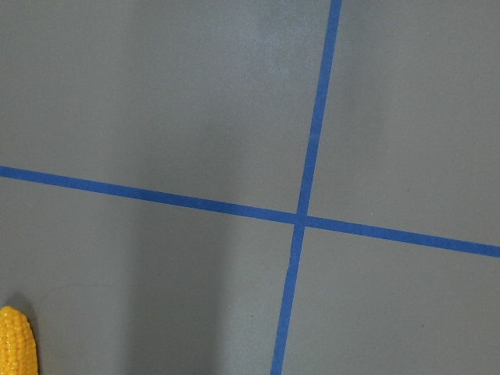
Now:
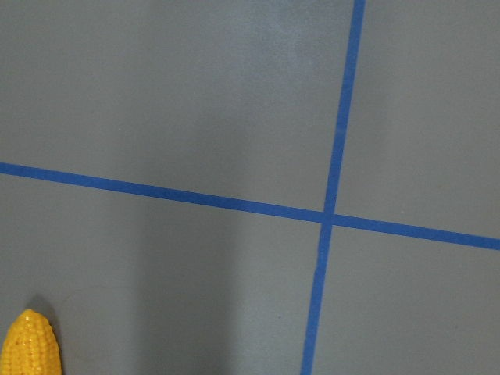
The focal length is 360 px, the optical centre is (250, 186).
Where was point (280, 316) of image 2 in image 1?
[253, 315]
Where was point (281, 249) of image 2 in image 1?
[256, 249]
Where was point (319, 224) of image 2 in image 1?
[293, 225]
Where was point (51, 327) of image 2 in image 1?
[28, 324]
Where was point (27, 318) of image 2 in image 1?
[5, 314]
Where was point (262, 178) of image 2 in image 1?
[239, 180]
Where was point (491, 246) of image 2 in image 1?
[457, 249]
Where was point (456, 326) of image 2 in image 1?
[423, 326]
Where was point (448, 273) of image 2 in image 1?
[416, 275]
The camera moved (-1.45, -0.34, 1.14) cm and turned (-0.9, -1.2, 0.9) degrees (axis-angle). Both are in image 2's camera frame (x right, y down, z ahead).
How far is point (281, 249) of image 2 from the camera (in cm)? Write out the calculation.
In image 1: (256, 249)
Lens distortion: small
Without the rotation = (256, 249) rotated by (0.9, 1.2, -0.9) degrees = (264, 243)
Parallax in x = 264 − 281 = -17 px
Pixels from centre = 264 − 250 = 14 px
Depth = (focal length × move right − pixels from centre × move ahead) ÷ parallax = (360 × (-1.45) − 14 × 1.14) ÷ (-17) = (-522 − 15.96) ÷ (-17) = -537.96 ÷ (-17) = 31.6 cm
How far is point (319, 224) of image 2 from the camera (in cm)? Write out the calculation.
In image 1: (293, 225)
Lens distortion: small
Without the rotation = (293, 225) rotated by (0.9, 1.2, -0.9) degrees = (301, 219)
Parallax in x = 301 − 319 = -18 px
Pixels from centre = 301 − 250 = 51 px
Depth = (focal length × move right − pixels from centre × move ahead) ÷ parallax = (360 × (-1.45) − 51 × 1.14) ÷ (-18) = (-522 − 58.14) ÷ (-18) = -580.14 ÷ (-18) = 32.2 cm
